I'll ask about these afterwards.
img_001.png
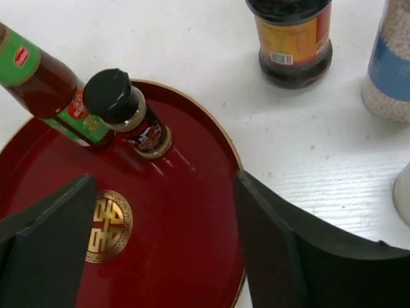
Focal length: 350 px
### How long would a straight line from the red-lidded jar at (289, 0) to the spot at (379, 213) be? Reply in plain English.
Measured in 3D, the distance from the red-lidded jar at (289, 0) to the spot at (379, 213) is 17.8 centimeters.

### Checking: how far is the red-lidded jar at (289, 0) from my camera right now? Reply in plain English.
The depth of the red-lidded jar at (289, 0) is 22.9 centimeters.

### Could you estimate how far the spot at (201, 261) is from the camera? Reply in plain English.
Measured from the camera, the spot at (201, 261) is 30.5 centimeters away.

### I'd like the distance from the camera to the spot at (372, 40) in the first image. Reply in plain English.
The spot at (372, 40) in the first image has a depth from the camera of 34.0 centimeters.

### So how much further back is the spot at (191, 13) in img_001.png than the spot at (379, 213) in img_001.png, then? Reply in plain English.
The distance from the camera to the spot at (191, 13) in img_001.png exceeds that to the spot at (379, 213) in img_001.png by 12.2 centimeters.

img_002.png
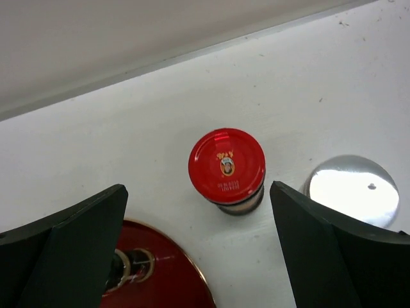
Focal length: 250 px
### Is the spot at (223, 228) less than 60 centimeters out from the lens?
Yes

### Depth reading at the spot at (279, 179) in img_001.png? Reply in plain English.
The distance from the camera to the spot at (279, 179) in img_001.png is 31.7 centimeters.

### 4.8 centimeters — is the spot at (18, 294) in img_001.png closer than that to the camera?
No

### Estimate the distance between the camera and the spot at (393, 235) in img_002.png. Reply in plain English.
In camera coordinates, the spot at (393, 235) in img_002.png has a depth of 7.1 centimeters.

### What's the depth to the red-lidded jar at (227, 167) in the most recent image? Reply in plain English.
From where the picture was taken, the red-lidded jar at (227, 167) in the most recent image is about 21.1 centimeters away.

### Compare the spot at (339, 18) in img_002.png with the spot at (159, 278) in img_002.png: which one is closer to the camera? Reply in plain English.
Between the spot at (159, 278) in img_002.png and the spot at (339, 18) in img_002.png, the nearer to the camera turns out to be the spot at (159, 278) in img_002.png.

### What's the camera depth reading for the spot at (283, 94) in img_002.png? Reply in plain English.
The z-distance from the camera to the spot at (283, 94) in img_002.png is 37.1 centimeters.

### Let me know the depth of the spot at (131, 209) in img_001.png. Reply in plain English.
The range from the camera to the spot at (131, 209) in img_001.png is 33.9 centimeters.

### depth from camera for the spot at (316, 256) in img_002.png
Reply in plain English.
The spot at (316, 256) in img_002.png sits 8.7 centimeters from the camera.

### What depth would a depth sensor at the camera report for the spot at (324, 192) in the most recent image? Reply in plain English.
The distance from the camera to the spot at (324, 192) in the most recent image is 17.7 centimeters.

